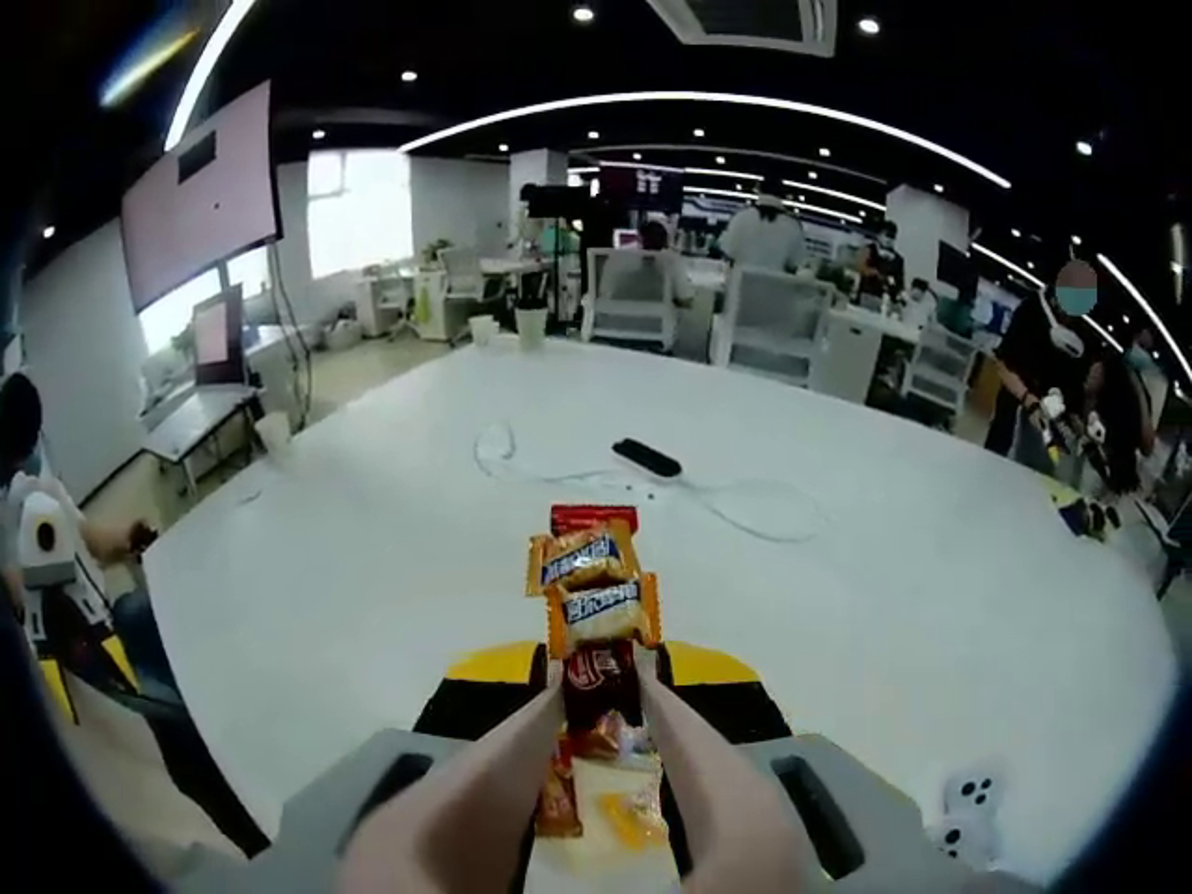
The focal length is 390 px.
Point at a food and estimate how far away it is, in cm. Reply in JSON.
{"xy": [593, 557], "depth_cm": 13.8}
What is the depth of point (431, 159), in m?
3.968
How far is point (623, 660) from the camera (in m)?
0.108
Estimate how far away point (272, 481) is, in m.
0.512
